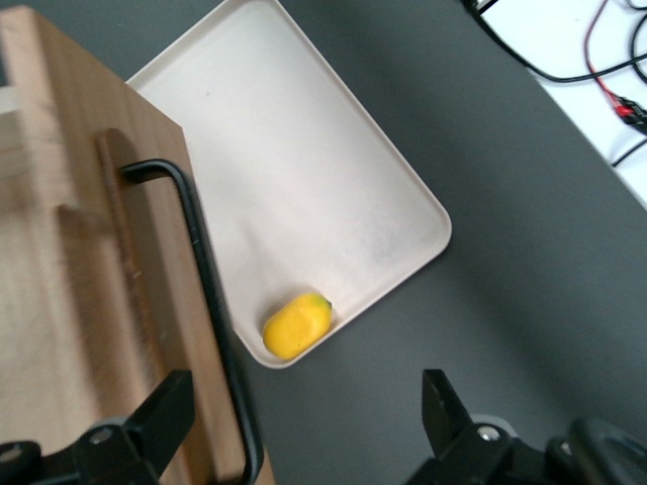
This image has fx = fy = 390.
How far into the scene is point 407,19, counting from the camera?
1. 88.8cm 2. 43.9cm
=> 2
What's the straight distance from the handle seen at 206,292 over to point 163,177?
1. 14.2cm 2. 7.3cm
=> 2
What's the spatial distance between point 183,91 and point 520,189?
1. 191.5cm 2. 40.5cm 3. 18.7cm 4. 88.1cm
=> 2
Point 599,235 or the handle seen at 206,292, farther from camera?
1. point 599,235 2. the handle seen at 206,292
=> 1
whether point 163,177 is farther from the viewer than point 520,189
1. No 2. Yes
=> 1
